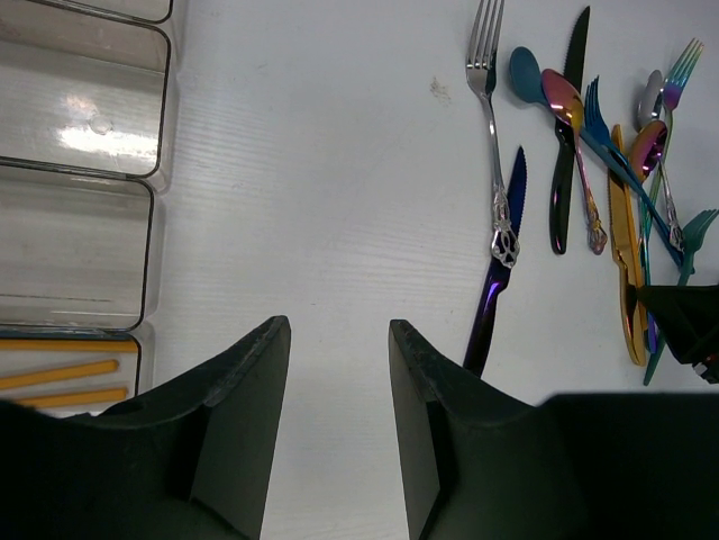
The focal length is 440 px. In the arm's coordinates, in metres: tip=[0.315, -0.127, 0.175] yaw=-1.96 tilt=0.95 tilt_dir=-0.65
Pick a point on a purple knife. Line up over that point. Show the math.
Purple knife: pixel (500, 264)
Where the gripper would land: (269, 307)
Gap right in the image ~ 0.180 m
Gap up in the image ~ 0.033 m
Image right, in the arm's axes = (cos(yaw), sin(yaw)) = (cos(-1.96), sin(-1.96)) = (-0.379, -0.925)
Image up, in the arm's axes = (-sin(yaw), cos(yaw)) = (0.925, -0.379)
Move = gap right * image right + gap up * image up = 0.180 * (-0.379, -0.925) + 0.033 * (0.925, -0.379) = (-0.038, -0.179) m
Goal = tip + move = (0.315, -0.127) + (-0.038, -0.179) = (0.277, -0.306) m
Distance to move = sqrt((-0.038)**2 + (-0.179)**2) = 0.183 m
Lined up to begin with (within 0.02 m)? 0.183 >= 0.02, so no
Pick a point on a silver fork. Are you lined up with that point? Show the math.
Silver fork: pixel (487, 100)
Where the gripper would land: (269, 307)
Gap right in the image ~ 0.165 m
Gap up in the image ~ 0.161 m
Image right, in the arm's axes = (cos(yaw), sin(yaw)) = (cos(-1.96), sin(-1.96)) = (-0.379, -0.925)
Image up, in the arm's axes = (-sin(yaw), cos(yaw)) = (0.925, -0.379)
Move = gap right * image right + gap up * image up = 0.165 * (-0.379, -0.925) + 0.161 * (0.925, -0.379) = (0.086, -0.214) m
Goal = tip + move = (0.315, -0.127) + (0.086, -0.214) = (0.401, -0.341) m
Distance to move = sqrt(0.086**2 + (-0.214)**2) = 0.231 m
Lined up (within 0.02 m)? 0.231 >= 0.02, so no
